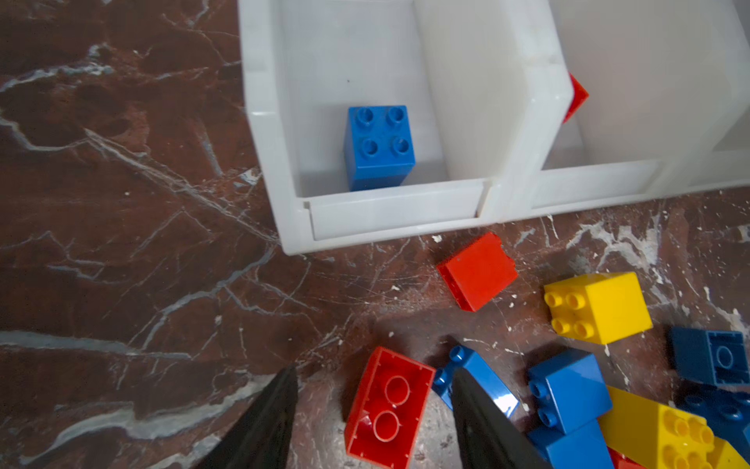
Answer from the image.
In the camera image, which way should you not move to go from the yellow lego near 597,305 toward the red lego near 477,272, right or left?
Right
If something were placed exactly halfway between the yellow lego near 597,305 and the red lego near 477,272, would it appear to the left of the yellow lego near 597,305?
Yes
